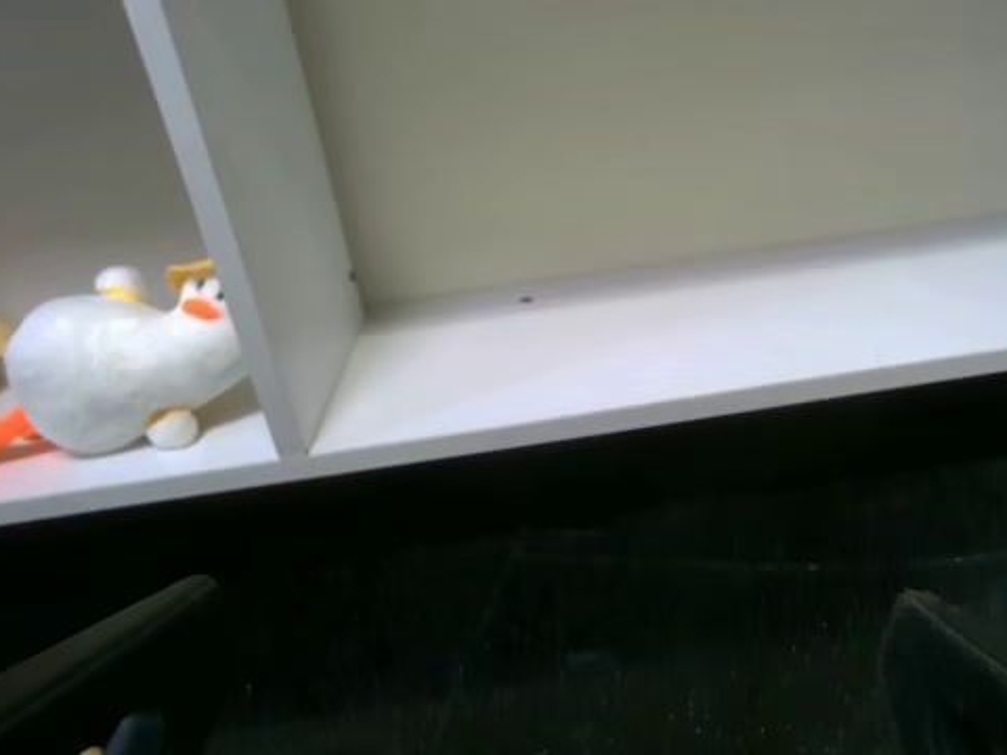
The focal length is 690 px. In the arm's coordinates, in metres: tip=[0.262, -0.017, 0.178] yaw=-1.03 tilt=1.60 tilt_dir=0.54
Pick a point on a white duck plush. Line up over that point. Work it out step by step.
White duck plush: at (120, 363)
Going straight down, the gripper lands: below the image
Offset right in the image ≈ -0.200 m
Offset up in the image ≈ 0.191 m
Image right, in the arm's axes = (cos(yaw), sin(yaw)) = (cos(-1.03), sin(-1.03)) = (0.515, -0.857)
Image up, in the arm's axes = (-sin(yaw), cos(yaw)) = (0.857, 0.515)
Move = offset right * image right + offset up * image up = -0.200 * (0.515, -0.857) + 0.191 * (0.857, 0.515) = (0.061, 0.270) m
Target = tip + move = (0.262, -0.017) + (0.061, 0.270) = (0.323, 0.253) m
Distance to move = sqrt(0.061^2 + 0.270^2) = 0.277 m
Lined up before moving (within 0.02 m)? 0.277 >= 0.02, so no
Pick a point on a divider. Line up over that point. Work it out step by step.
Divider: at (217, 42)
Going straight down, the gripper lands: below the image
Offset right in the image ≈ -0.124 m
Offset up in the image ≈ 0.218 m
Image right, in the arm's axes = (cos(yaw), sin(yaw)) = (cos(-1.03), sin(-1.03)) = (0.515, -0.857)
Image up, in the arm's axes = (-sin(yaw), cos(yaw)) = (0.857, 0.515)
Move = offset right * image right + offset up * image up = -0.124 * (0.515, -0.857) + 0.218 * (0.857, 0.515) = (0.123, 0.219) m
Target = tip + move = (0.262, -0.017) + (0.123, 0.219) = (0.385, 0.202) m
Distance to move = sqrt(0.123^2 + 0.219^2) = 0.251 m
Lined up before moving (within 0.02 m)? 0.251 >= 0.02, so no
